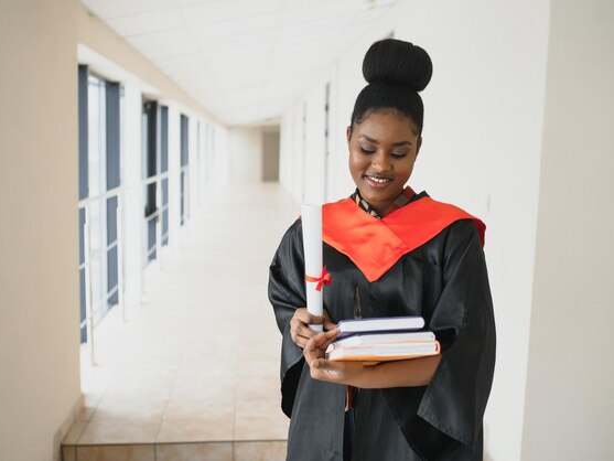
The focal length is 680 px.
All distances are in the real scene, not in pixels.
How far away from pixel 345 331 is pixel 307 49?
14.8 ft

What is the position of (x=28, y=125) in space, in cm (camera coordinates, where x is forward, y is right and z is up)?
(195, -80, 30)

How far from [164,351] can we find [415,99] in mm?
2570

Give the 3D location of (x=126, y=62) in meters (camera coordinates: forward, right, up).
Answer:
(3.57, -0.95, 0.88)

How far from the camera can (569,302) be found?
1882 millimetres

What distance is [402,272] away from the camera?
44.9 inches

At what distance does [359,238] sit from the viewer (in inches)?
46.1

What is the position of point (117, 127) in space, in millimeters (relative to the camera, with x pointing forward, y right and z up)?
(4453, -1241, 675)

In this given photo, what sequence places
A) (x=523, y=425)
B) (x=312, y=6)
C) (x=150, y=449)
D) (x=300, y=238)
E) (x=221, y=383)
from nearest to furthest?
(x=300, y=238) < (x=523, y=425) < (x=150, y=449) < (x=221, y=383) < (x=312, y=6)

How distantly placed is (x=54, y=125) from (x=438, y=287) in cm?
155

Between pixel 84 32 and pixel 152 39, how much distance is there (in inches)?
38.8

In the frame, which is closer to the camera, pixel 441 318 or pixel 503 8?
pixel 441 318

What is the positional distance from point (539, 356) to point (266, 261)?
13.4 ft

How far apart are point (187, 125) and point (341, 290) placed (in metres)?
8.80

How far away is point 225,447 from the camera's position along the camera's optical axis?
238 centimetres

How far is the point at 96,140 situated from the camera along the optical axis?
175 inches

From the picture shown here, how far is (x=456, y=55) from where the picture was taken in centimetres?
260

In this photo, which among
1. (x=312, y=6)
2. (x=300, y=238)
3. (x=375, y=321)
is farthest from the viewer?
(x=312, y=6)

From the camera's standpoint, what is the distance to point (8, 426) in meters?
1.81

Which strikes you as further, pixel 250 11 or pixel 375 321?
pixel 250 11

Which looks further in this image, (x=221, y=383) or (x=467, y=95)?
(x=221, y=383)

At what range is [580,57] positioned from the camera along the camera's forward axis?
1.79m

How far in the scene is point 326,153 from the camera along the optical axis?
7.22m
